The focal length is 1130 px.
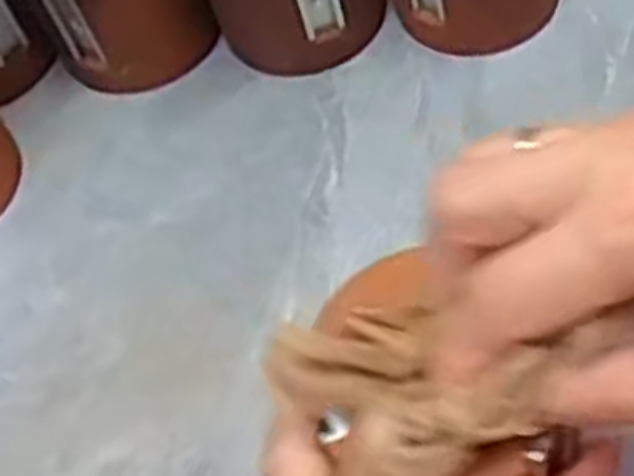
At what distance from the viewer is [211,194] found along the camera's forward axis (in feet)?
1.646

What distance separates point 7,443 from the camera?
450 mm

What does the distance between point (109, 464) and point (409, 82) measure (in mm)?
209

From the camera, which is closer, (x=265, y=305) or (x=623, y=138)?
(x=623, y=138)

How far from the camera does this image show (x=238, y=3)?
1.673 ft

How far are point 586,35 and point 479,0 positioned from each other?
5.5cm

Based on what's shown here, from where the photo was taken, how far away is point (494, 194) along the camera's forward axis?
0.273m

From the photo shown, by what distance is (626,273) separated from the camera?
0.822 ft

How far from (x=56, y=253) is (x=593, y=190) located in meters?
0.295

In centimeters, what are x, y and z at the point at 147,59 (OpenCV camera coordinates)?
(-7.6, -8.1, 52.4)

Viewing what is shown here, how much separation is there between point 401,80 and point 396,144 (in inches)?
1.54

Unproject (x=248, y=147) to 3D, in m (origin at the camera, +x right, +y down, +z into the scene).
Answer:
(-0.030, -0.041, 0.512)

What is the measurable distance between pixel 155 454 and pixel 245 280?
0.261 ft

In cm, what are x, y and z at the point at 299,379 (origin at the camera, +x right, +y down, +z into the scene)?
(-0.4, 3.8, 30.6)

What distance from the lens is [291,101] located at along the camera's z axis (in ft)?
1.714

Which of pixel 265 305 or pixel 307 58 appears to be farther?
pixel 307 58

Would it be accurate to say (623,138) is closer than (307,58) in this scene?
Yes

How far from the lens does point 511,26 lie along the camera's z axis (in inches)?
20.22

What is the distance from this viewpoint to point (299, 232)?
1.572 feet

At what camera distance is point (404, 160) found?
0.484 metres

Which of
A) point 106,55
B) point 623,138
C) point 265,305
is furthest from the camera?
point 106,55

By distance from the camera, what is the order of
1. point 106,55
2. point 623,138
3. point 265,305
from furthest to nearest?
point 106,55 → point 265,305 → point 623,138

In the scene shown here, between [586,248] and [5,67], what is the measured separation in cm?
35.8
